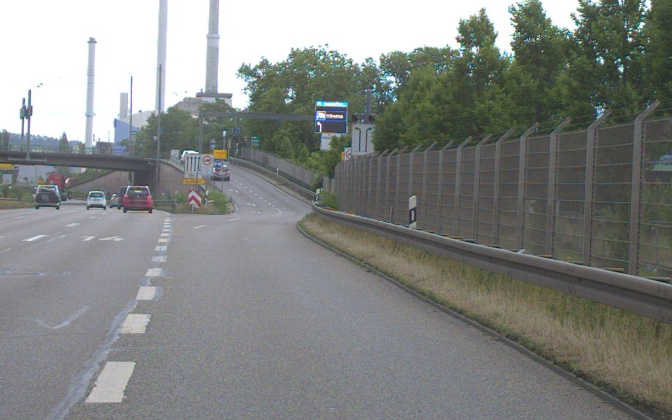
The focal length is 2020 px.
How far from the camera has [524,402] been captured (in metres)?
14.2

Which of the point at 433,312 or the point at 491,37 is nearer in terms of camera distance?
the point at 433,312

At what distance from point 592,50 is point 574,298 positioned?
16.7m

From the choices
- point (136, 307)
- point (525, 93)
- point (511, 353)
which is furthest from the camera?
point (525, 93)

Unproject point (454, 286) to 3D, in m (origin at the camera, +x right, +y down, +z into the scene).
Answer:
(1.61, 1.03, 27.39)

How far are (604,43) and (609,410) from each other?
2297 centimetres

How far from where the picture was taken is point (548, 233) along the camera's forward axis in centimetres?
2723

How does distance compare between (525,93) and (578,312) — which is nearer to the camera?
(578,312)

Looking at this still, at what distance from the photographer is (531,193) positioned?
2872 cm

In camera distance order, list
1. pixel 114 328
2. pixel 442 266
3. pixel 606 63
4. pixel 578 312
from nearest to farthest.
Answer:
pixel 578 312 → pixel 114 328 → pixel 442 266 → pixel 606 63

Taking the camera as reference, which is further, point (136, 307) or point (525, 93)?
point (525, 93)

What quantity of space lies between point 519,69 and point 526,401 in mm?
37769

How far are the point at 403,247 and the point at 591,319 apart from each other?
1991cm

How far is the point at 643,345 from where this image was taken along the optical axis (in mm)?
16190

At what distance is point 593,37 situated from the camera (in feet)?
119

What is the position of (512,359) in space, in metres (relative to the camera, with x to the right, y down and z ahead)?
(1.54, 1.29, 17.54)

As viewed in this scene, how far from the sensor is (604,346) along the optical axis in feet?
55.6

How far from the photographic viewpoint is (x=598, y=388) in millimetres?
14813

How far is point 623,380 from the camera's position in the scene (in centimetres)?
1450

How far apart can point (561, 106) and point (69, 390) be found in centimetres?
2964

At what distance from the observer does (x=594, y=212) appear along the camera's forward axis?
23.7 meters

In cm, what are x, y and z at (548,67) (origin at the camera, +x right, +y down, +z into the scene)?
(463, -308, 4401)

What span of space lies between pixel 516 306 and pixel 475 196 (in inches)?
505
